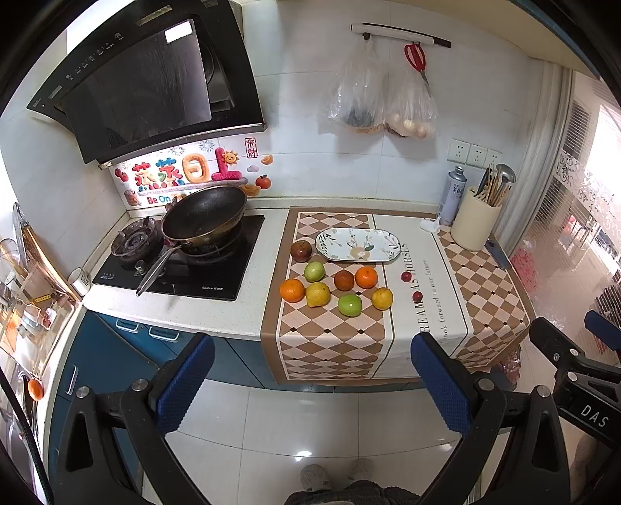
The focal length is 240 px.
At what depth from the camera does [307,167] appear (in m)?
0.83

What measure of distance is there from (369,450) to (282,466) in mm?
437

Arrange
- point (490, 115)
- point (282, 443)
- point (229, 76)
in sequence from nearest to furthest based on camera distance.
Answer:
point (229, 76) → point (490, 115) → point (282, 443)

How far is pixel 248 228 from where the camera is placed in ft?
2.81

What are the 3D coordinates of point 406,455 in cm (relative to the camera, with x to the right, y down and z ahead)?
(48.6, 97.7, 84.7)

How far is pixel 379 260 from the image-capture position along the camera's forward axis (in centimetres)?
71.0

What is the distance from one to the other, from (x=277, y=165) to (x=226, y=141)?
0.722ft

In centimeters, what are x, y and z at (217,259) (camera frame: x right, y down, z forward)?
(-30.8, -1.4, 73.5)

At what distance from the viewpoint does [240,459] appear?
0.86m

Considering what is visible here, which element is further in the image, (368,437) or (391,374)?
(368,437)

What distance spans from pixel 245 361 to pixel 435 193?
3.182ft

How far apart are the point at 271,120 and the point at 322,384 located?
0.94 meters

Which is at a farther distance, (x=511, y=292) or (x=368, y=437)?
(x=368, y=437)

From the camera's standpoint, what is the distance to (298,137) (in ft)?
2.44

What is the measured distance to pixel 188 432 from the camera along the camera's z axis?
36.52 inches

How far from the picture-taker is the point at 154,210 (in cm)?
97.5

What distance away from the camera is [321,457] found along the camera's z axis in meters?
0.88

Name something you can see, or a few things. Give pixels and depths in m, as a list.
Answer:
- black wok (204, 217): 0.799 m
- utensil holder (473, 225): 0.688 m
- dark red apple (300, 250): 0.697 m
- spray can (453, 196): 0.762 m
- empty oval patterned plate (357, 244): 0.775 m
- yellow lemon (317, 295): 0.592 m
